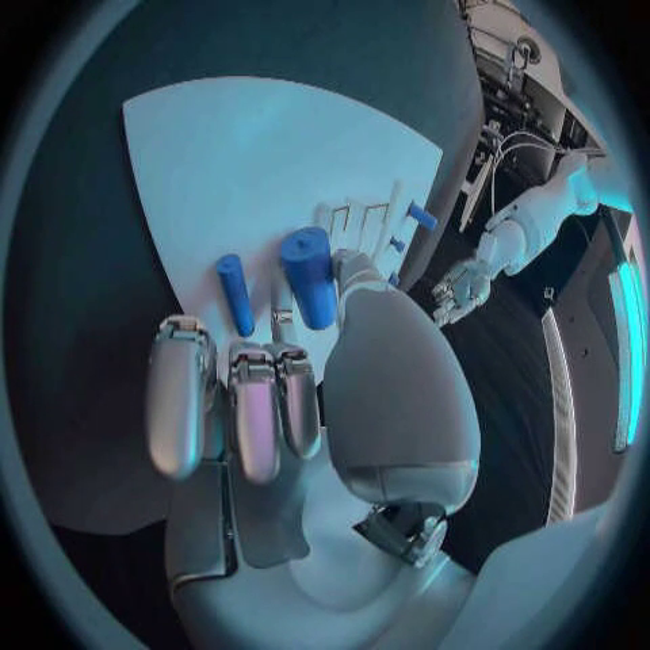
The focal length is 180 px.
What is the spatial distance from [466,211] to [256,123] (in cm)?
182.7

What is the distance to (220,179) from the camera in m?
0.072

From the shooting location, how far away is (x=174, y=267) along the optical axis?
7.6 centimetres

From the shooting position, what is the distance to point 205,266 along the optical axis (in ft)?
0.297

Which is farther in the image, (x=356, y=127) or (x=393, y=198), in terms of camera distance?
(x=393, y=198)

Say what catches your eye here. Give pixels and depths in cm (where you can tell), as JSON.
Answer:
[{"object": "thin blue peg", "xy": [237, 293], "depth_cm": 9.9}, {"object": "board", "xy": [244, 150], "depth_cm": 7.2}, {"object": "cylinder", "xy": [308, 275]}]

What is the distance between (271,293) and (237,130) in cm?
9.4

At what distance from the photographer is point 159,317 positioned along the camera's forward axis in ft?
0.270

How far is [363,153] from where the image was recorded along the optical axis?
12.5 centimetres

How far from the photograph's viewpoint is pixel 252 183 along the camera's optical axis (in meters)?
0.085

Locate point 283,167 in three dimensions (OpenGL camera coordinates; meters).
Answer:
(-0.022, 0.074, -0.092)

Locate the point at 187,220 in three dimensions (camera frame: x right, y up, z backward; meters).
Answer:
(-0.066, 0.041, -0.070)

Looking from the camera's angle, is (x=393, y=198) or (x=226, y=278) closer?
(x=226, y=278)

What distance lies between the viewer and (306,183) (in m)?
0.110

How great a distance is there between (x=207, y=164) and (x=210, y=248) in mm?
37

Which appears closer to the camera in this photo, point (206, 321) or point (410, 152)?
point (206, 321)

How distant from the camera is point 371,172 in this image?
0.475 ft
